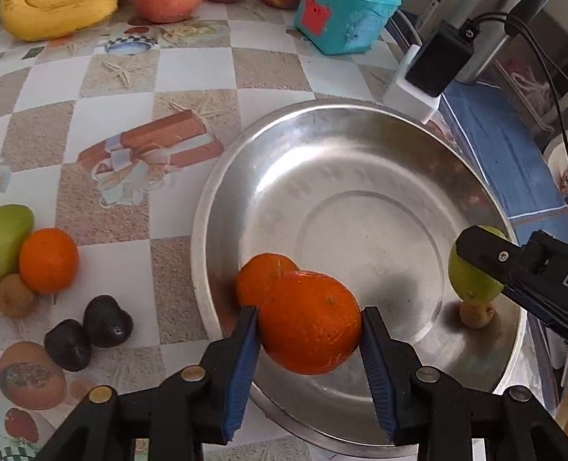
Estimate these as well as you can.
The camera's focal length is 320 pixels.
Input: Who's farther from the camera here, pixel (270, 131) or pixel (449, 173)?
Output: pixel (449, 173)
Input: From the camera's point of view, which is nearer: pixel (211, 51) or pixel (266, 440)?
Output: pixel (266, 440)
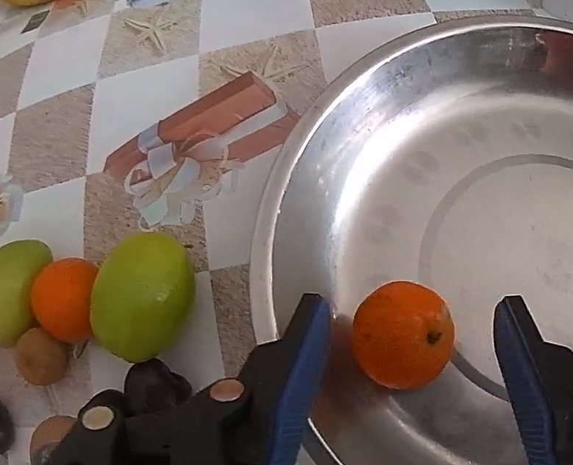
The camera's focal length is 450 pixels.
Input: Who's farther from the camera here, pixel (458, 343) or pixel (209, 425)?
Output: pixel (458, 343)
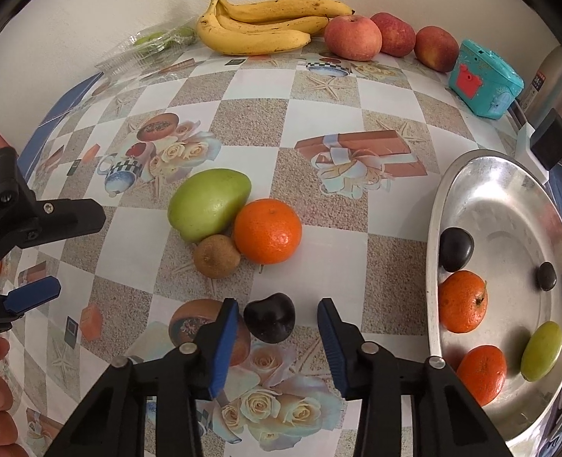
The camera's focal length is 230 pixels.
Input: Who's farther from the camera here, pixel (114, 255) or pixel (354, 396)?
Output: pixel (114, 255)
